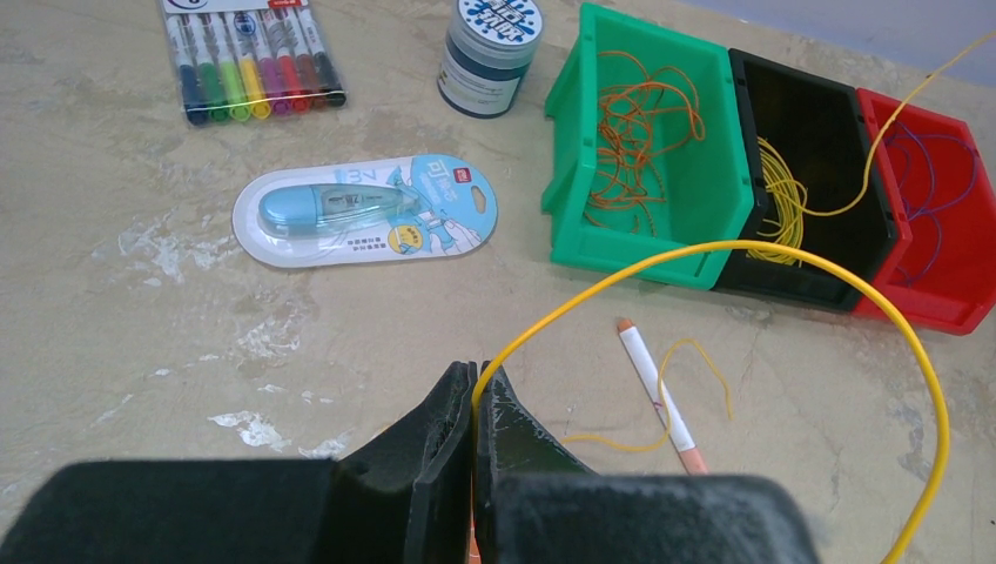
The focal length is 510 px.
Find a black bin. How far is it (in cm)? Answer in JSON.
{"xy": [800, 111], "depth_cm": 42.2}
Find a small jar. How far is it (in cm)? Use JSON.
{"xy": [496, 26], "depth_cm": 33.3}
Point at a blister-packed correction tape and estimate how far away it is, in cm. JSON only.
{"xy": [405, 208], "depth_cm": 33.4}
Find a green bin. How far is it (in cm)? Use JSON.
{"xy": [700, 216], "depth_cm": 36.1}
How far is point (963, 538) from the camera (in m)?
0.365
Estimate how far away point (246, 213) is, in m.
0.306
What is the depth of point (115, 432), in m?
0.251
